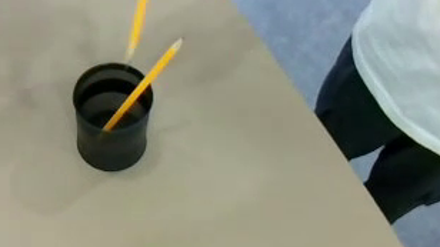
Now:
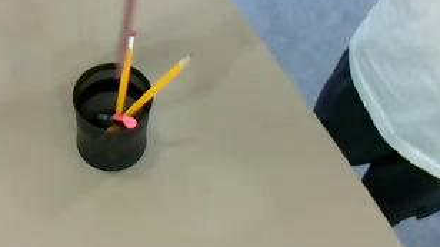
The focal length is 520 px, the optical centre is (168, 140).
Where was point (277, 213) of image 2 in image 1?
[277, 213]
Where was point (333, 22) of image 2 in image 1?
[333, 22]
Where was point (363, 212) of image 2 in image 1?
[363, 211]
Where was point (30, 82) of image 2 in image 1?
[31, 81]
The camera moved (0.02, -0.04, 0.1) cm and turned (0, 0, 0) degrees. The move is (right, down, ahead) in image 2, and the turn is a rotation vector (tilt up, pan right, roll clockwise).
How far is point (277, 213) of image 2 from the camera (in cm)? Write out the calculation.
Match in image 1: (277, 213)
Lens distortion: small
Without the rotation = (277, 213) rotated by (0, 0, 0) degrees = (277, 213)
Disparity in x = 277 − 277 = 0 px, too small to triangulate
Depth by eye ≈ 58.6 cm
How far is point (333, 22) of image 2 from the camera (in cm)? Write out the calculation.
Match in image 1: (333, 22)
Lens distortion: too large to triangulate
Depth by eye ≈ 203.0 cm
